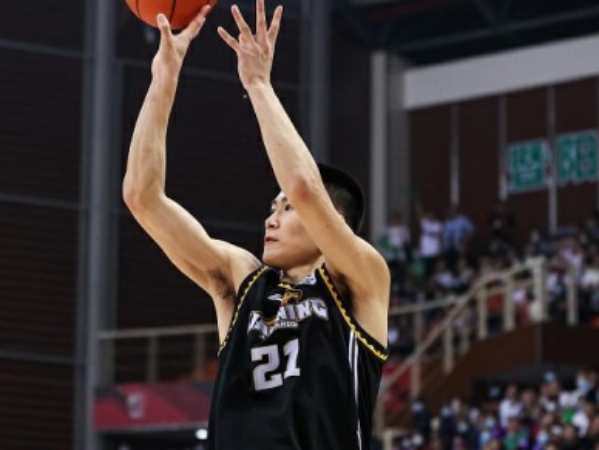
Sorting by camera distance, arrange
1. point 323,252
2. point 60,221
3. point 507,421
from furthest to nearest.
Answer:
1. point 60,221
2. point 507,421
3. point 323,252

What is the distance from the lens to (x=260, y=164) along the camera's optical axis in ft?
120

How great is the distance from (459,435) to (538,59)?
41.5ft

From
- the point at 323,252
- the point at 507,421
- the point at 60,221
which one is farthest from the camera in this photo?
the point at 60,221

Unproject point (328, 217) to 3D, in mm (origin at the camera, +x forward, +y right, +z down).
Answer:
(5977, 84, -23)

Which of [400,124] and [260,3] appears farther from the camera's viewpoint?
[400,124]

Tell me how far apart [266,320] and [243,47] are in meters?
0.84

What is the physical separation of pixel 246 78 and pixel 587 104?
30.8 m

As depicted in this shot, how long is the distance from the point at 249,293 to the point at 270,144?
1.59 feet

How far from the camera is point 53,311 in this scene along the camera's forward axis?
113 feet

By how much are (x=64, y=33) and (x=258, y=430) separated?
1159 inches

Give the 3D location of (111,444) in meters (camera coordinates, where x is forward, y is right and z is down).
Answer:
(33.95, -3.15, 3.68)

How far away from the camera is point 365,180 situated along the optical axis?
3769 cm

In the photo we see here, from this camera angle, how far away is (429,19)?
37526mm

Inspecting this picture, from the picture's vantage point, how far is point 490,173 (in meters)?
37.9

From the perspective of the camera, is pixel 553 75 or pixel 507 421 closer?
pixel 507 421

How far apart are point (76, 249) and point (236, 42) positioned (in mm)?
28640

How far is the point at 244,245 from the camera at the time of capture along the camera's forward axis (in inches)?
1459

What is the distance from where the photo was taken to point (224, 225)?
118 ft

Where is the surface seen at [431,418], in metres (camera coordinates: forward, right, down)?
(28.86, 1.88, 2.74)

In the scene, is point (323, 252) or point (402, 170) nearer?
point (323, 252)

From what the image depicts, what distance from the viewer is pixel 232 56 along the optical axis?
36.5 metres

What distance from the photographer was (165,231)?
638cm
